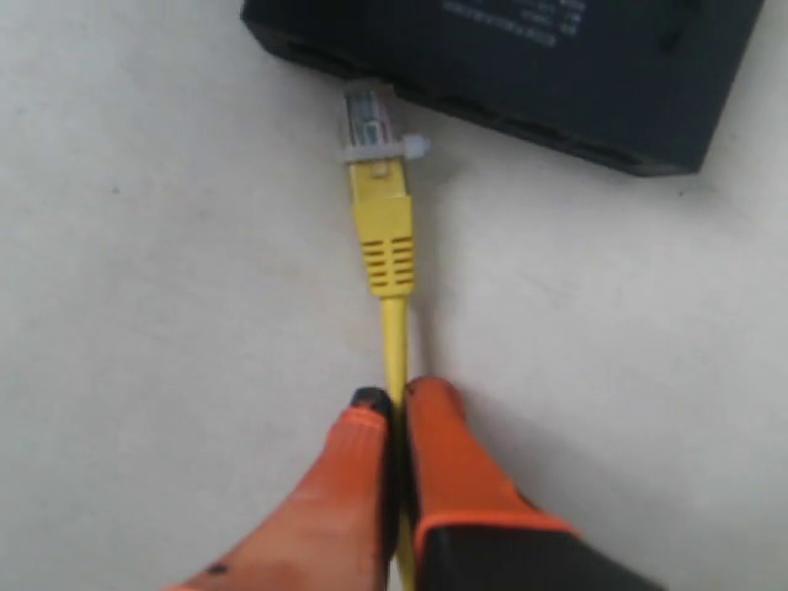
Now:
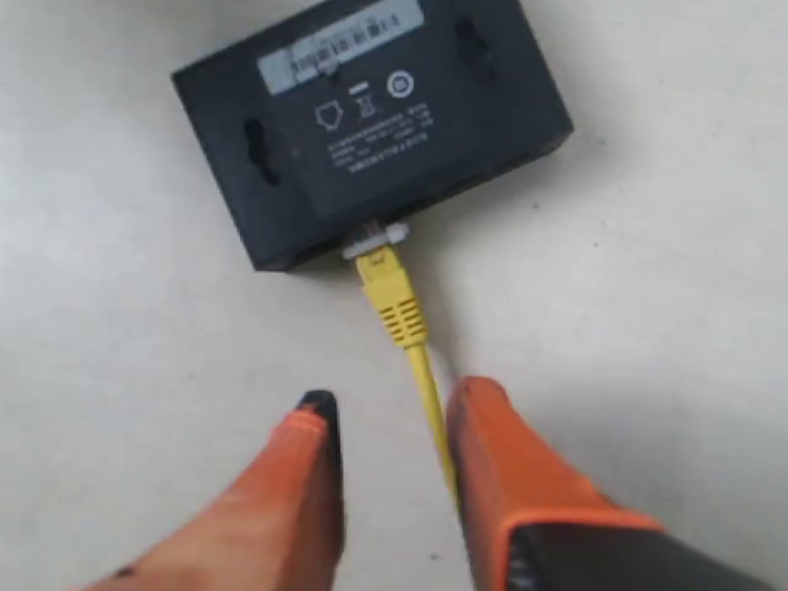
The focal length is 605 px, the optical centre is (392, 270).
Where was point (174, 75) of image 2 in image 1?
out of view
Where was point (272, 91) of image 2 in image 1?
out of view
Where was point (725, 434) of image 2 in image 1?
[732, 457]
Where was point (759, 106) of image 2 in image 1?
out of view
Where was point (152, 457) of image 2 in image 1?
[35, 283]
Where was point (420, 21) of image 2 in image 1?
out of view
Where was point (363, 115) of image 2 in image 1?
out of view
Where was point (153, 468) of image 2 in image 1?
[33, 297]
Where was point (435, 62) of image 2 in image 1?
out of view
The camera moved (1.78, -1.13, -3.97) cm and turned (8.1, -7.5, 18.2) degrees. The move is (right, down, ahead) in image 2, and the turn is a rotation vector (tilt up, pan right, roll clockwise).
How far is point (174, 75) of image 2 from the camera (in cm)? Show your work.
Match in image 1: out of view, so can't triangulate
Depth by eye ≈ 15.1 cm
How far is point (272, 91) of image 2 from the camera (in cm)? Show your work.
Match in image 1: out of view, so can't triangulate
Depth by eye ≈ 14.7 cm
